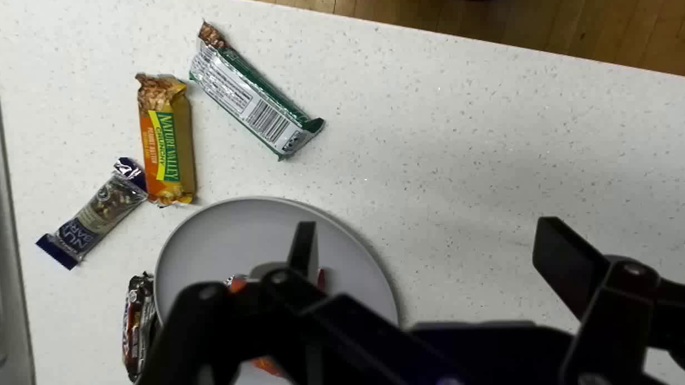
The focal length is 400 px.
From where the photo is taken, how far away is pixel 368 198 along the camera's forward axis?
1.235ft

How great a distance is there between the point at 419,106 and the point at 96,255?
39.5cm

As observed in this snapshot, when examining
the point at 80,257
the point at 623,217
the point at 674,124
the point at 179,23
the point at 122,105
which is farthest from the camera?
the point at 80,257

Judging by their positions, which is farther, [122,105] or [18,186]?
[18,186]

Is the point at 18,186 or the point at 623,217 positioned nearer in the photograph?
the point at 623,217

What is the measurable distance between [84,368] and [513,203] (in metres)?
0.561

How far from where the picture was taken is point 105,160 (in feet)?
1.386

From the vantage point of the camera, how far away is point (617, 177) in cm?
32.5

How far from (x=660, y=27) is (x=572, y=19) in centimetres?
20.8

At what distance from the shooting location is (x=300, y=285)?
0.108 metres

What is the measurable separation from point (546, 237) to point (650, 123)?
239 mm

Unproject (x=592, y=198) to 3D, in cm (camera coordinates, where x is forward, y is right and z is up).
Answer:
(33.5, 20.9, -0.5)

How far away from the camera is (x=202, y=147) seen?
1.296 feet

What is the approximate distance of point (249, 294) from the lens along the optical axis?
0.115 meters

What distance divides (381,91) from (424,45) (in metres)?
0.050

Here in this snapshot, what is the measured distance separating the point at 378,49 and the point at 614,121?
0.639ft

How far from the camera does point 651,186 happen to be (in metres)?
0.322

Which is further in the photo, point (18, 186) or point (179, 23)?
point (18, 186)

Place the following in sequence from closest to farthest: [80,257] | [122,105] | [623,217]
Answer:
1. [623,217]
2. [122,105]
3. [80,257]

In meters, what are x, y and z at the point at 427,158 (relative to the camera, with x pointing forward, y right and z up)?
(0.353, 0.075, 0.029)

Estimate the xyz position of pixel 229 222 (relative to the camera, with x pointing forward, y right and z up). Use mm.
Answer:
(411, -113, -30)

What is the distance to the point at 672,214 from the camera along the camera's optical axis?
1.067 feet

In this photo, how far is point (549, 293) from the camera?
37.0 cm
